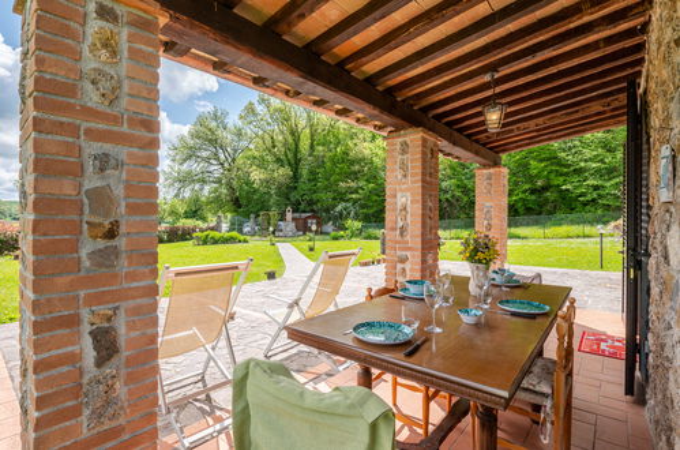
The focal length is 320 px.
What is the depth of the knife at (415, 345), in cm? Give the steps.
Edge pixels: (404, 356), (427, 337)
Actual span across the line of sight ~ 12.6 cm
Span in the image = sqrt((427 - 404)**2 + (356 - 337)**2) = 30 px
Depth = focal length * actual span / span in the image = 320 * 12.6 / 30 = 134.4 cm
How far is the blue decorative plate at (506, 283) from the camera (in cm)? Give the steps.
Edge pixels: (490, 283), (522, 283)
Actual span across the line of sight ~ 25.7 cm
Span in the image = 522 - 490 = 32 px
Depth = focal length * actual span / span in the image = 320 * 25.7 / 32 = 257.0 cm
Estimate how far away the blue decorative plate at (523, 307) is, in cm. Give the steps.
Edge pixels: (497, 304), (550, 308)
Actual span across the line of sight ~ 31.6 cm
Span in the image = sqrt((550 - 497)**2 + (308 - 304)**2) = 53 px
Depth = focal length * actual span / span in the image = 320 * 31.6 / 53 = 190.8 cm
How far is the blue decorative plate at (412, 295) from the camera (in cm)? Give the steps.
Edge pixels: (398, 291), (423, 297)
Actual span across the line of sight ~ 18.0 cm
Span in the image = sqrt((423 - 398)**2 + (297 - 291)**2) = 26 px
Depth = focal length * actual span / span in the image = 320 * 18.0 / 26 = 221.5 cm
